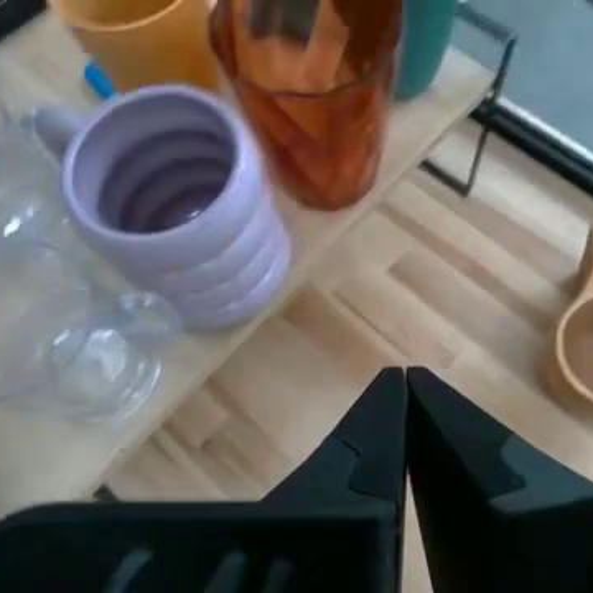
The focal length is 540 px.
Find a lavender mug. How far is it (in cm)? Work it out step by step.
Location: (168, 190)
Opposite edges: (128, 93), (222, 327)
Apparent size = sqrt((222 - 128)^2 + (327 - 93)^2) = 252 px
Actual size ≈ 12.1 cm
Depth = focal length * actual size / apparent size = 540 * 12.1 / 252 = 25.9 cm
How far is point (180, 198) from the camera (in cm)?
28.5
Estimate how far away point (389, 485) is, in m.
0.061
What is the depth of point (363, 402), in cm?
8.6
